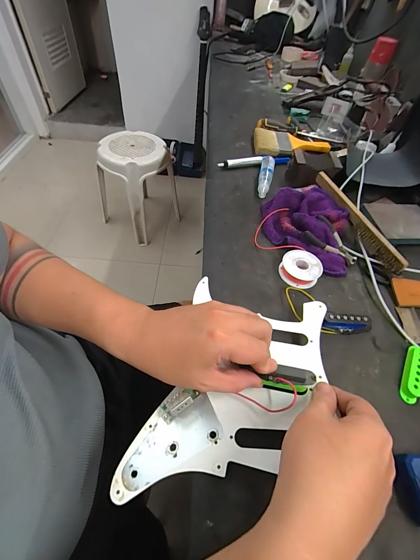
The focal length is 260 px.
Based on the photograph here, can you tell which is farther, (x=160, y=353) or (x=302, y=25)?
(x=302, y=25)

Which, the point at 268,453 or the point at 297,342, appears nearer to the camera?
the point at 268,453

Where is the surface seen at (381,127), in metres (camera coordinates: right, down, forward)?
(0.550, -0.487, 0.841)

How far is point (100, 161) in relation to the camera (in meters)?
1.203

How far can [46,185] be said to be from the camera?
165.6 cm

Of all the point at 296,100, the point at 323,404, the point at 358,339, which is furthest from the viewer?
the point at 296,100

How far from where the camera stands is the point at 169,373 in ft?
0.836

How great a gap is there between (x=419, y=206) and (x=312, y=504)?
0.588 meters

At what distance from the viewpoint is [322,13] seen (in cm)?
148.9

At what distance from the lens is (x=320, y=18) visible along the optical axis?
5.173 feet

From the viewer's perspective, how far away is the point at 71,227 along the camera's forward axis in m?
1.668

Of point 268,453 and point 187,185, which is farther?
point 187,185

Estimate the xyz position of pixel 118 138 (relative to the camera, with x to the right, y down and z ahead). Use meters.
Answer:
(-0.435, -0.673, 1.251)

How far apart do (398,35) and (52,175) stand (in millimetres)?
1813

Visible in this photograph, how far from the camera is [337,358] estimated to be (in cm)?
34.5

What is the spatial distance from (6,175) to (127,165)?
1.019 metres

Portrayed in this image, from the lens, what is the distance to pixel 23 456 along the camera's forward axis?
250mm

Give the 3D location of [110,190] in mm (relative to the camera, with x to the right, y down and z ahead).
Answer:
(-642, -578, 1692)

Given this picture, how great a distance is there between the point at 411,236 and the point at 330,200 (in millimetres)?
154

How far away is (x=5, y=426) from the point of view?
0.246 m

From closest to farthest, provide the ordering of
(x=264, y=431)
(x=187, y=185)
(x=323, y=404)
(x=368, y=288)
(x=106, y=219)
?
(x=323, y=404), (x=264, y=431), (x=368, y=288), (x=106, y=219), (x=187, y=185)

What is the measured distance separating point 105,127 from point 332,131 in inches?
74.04

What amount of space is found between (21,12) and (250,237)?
7.307 ft
